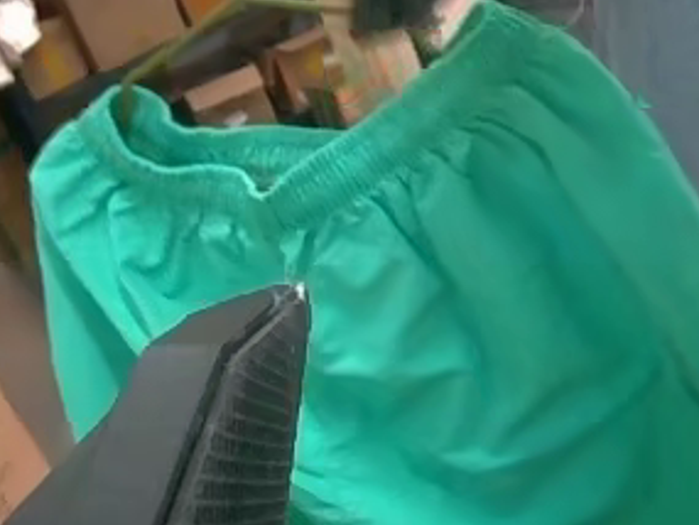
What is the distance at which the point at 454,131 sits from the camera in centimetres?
33.9

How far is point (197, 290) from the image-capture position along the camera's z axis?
37.2 centimetres

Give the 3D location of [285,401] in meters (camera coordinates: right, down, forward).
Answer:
(-0.006, 0.014, 0.100)

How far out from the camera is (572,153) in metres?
0.329

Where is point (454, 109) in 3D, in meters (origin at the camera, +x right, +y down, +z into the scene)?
(0.037, -0.054, 0.337)

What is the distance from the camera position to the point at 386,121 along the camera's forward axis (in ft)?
1.117

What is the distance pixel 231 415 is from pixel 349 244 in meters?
0.271

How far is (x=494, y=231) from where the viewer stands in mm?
346

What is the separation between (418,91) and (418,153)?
0.022 meters

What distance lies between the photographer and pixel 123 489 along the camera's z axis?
72 millimetres

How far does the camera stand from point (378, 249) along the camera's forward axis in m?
0.348

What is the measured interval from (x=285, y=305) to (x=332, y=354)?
0.250 meters

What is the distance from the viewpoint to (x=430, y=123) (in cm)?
33.9

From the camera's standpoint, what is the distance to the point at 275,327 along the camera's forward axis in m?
0.097

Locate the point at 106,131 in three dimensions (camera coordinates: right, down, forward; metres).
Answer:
(-0.092, -0.051, 0.385)
